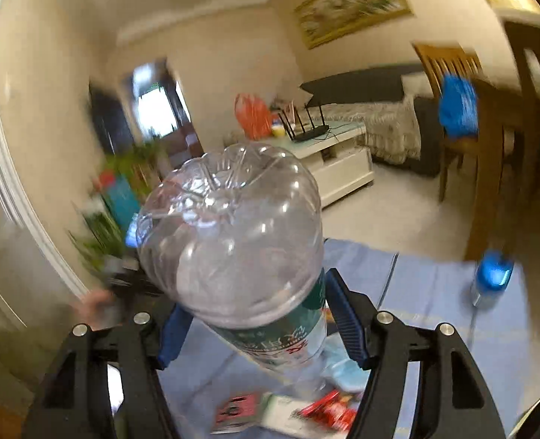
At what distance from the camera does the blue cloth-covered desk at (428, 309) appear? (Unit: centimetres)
26.6 centimetres from the camera.
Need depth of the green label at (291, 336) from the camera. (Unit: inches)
Its depth is about 3.7 inches.
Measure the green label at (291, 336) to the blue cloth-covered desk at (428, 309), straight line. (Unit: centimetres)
Estimated: 29.8 centimetres.
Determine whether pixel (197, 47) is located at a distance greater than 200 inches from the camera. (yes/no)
no
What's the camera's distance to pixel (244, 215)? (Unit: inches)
Approximately 3.1 inches.
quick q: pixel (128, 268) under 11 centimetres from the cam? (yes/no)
no
